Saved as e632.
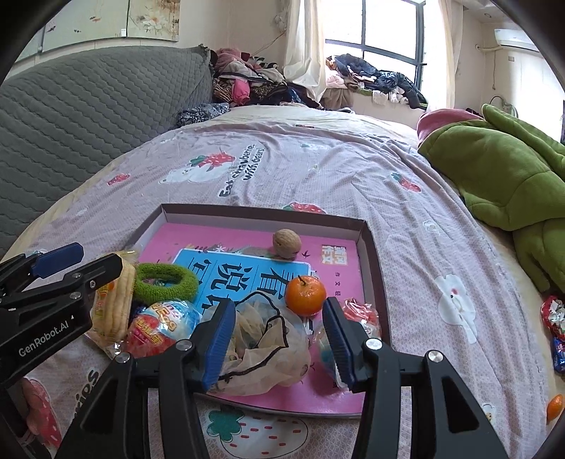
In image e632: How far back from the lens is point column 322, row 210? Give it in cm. 33.4 cm
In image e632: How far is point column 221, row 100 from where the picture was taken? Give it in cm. 132.4 cm
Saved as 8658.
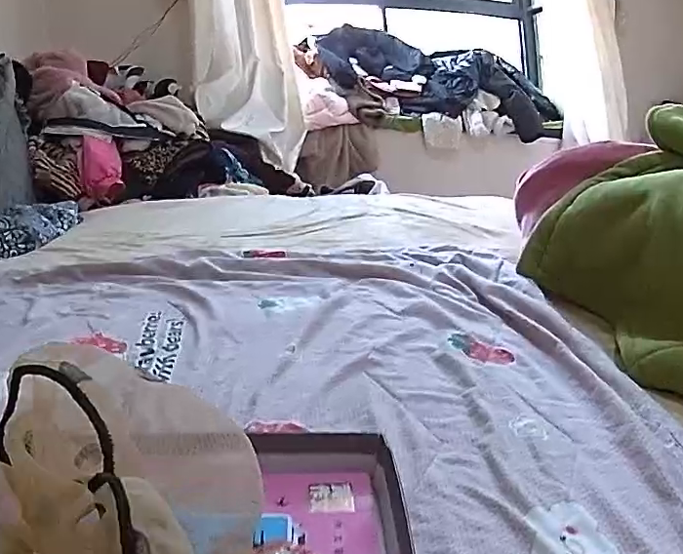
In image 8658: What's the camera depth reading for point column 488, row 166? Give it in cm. 292.5 cm
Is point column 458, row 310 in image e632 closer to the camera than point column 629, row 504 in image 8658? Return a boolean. True
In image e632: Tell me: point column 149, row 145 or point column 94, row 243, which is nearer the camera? Point column 94, row 243
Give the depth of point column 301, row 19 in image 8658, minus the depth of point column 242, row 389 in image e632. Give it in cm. 310.8 cm
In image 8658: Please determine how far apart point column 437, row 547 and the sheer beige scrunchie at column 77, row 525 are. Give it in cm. 30.4 cm
